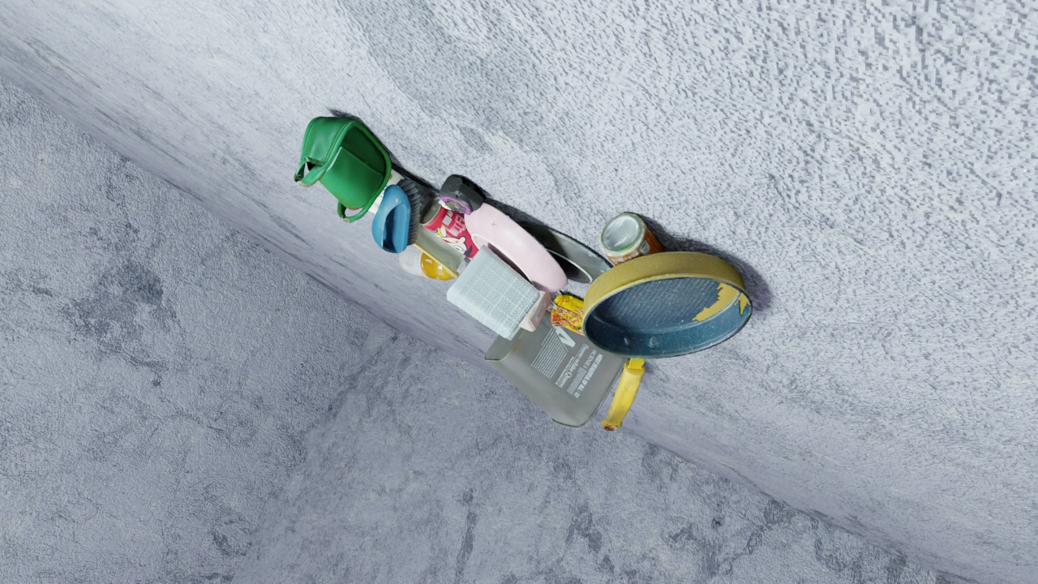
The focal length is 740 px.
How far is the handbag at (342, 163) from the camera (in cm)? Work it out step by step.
Opposite edges: (306, 127), (383, 190)
Real size ≈ 13.8 cm
Apparent size = √((383 - 306)² + (190 - 127)²) = 99 px
Distance from the camera = focal length · real size / apparent size = 740 · 13.8 / 99 = 103.2 cm
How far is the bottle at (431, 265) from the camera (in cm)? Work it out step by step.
Opposite edges: (402, 251), (448, 280)
Real size ≈ 10.7 cm
Apparent size = √((448 - 402)² + (280 - 251)²) = 54 px
Distance from the camera = focal length · real size / apparent size = 740 · 10.7 / 54 = 146.6 cm
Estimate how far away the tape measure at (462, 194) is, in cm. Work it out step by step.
Opposite edges: (443, 182), (479, 208)
Real size ≈ 6.1 cm
Apparent size = √((479 - 443)² + (208 - 182)²) = 44 px
Distance from the camera = focal length · real size / apparent size = 740 · 6.1 / 44 = 102.6 cm
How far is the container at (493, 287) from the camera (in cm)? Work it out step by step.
Opposite edges: (463, 270), (525, 316)
Real size ≈ 11.4 cm
Apparent size = √((525 - 463)² + (316 - 270)²) = 77 px
Distance from the camera = focal length · real size / apparent size = 740 · 11.4 / 77 = 109.6 cm
